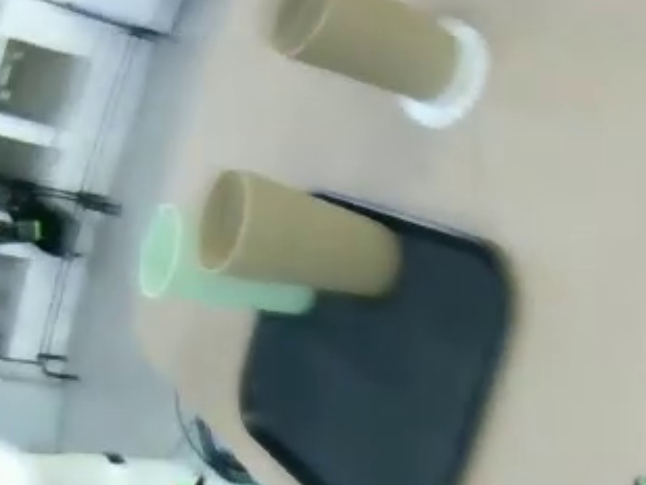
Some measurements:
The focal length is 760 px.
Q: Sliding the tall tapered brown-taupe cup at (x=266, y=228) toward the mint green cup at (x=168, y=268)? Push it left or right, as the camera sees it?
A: left
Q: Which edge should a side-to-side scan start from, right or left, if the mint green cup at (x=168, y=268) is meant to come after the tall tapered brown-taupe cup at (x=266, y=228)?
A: right
